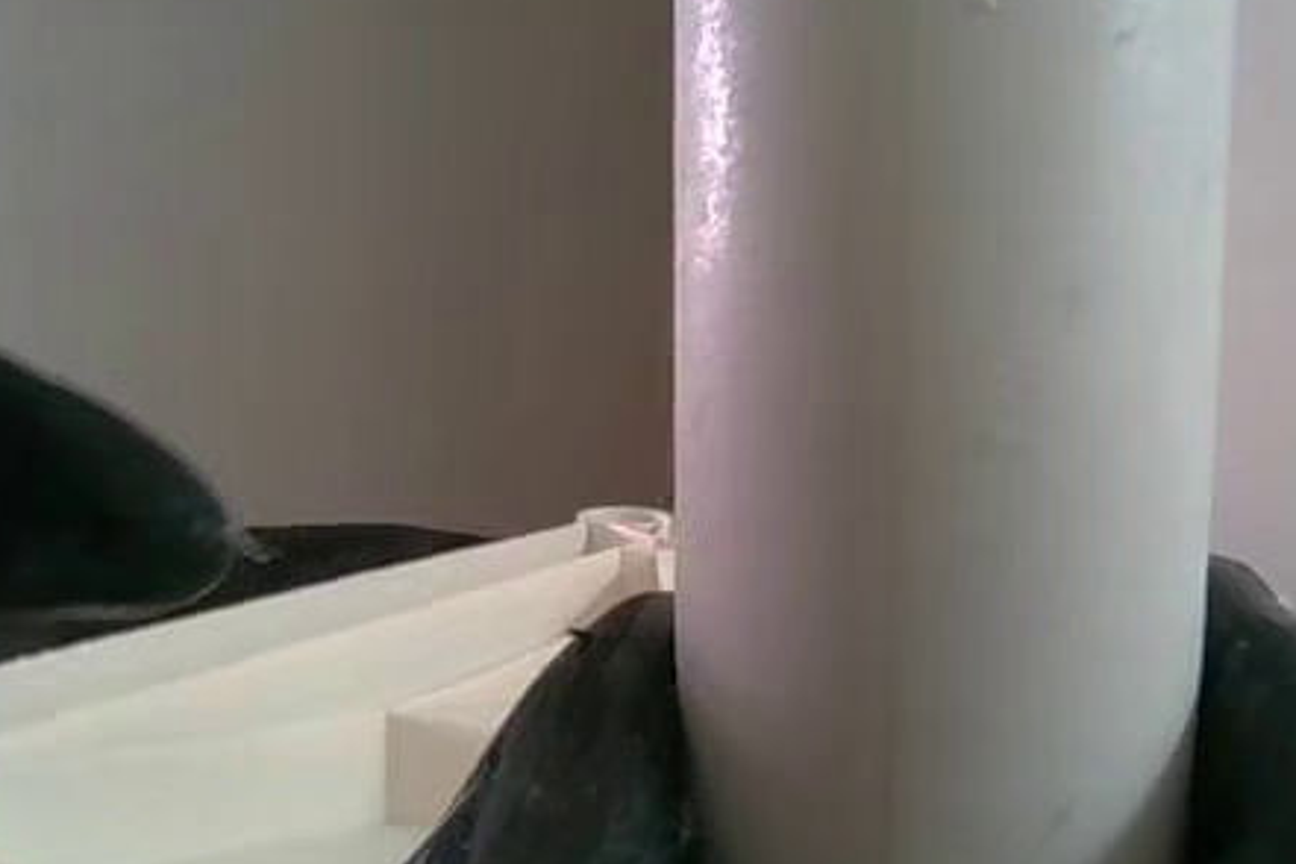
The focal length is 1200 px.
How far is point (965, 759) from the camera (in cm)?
6.4
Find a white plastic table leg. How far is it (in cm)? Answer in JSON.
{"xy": [956, 45], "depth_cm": 5.9}
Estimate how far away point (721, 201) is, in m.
0.067
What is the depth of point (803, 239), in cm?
6.3
